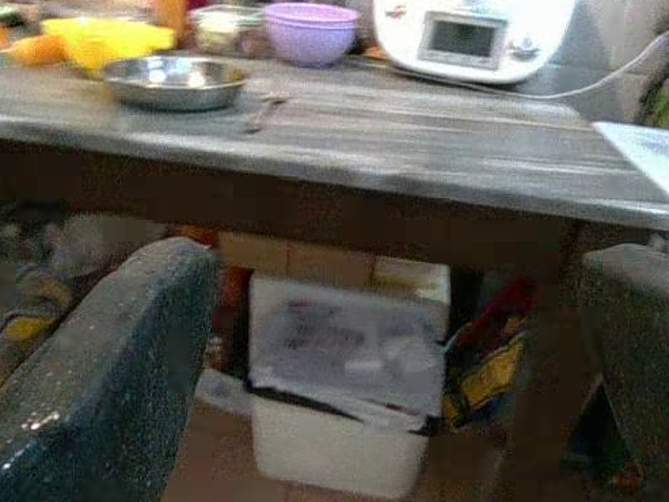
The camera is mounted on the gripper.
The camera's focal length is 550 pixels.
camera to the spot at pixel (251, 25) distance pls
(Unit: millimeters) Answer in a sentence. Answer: The estimated depth of the spot at pixel (251, 25) from the camera is 816 millimeters.
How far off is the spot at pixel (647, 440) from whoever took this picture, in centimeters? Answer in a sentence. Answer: The spot at pixel (647, 440) is at a depth of 8 centimeters.
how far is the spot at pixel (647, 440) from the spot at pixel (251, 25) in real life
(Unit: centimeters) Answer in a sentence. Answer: In the real scene, the spot at pixel (251, 25) and the spot at pixel (647, 440) are separated by 84 centimeters, point to point.
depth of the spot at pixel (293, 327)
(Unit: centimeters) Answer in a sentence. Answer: The spot at pixel (293, 327) has a depth from the camera of 98 centimeters.
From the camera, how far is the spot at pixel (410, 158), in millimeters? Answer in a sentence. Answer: From the lens, the spot at pixel (410, 158) is about 486 millimeters away.
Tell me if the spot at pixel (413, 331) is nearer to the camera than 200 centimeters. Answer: yes
